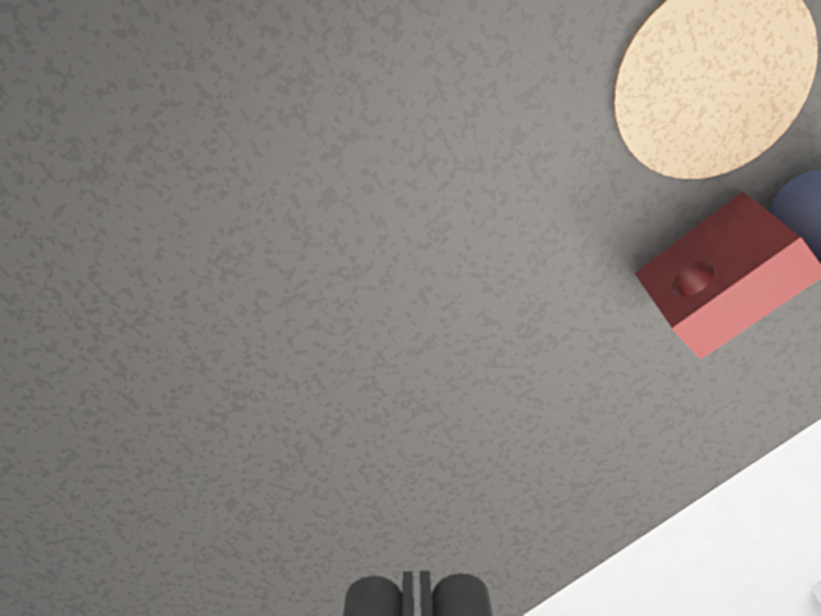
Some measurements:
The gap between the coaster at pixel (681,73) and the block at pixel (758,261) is 1.7cm.
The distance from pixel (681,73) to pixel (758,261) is 9.8cm.
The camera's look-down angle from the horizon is 58 degrees.
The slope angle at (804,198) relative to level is 88 degrees.
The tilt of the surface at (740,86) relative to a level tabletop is 0 degrees.
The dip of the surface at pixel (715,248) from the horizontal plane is 90 degrees.
